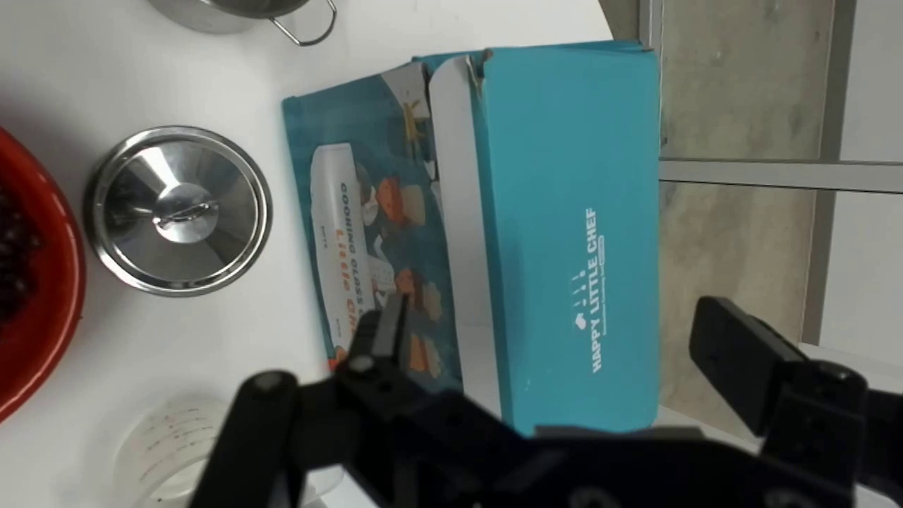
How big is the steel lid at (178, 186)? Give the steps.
Real size ~ 9.6 cm
Endpoints: (178, 126), (178, 295)
Apparent size = 295 - 126 = 169 px
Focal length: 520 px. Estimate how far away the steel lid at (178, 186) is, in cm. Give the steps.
Depth = focal length * real size / apparent size = 520 * 9.6 / 169 = 29.5 cm
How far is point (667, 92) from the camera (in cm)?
185.9
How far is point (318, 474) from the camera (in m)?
0.288
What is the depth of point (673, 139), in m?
1.930
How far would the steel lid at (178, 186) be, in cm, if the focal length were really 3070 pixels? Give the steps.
Depth = focal length * real size / apparent size = 3070 * 9.6 / 169 = 174.4 cm
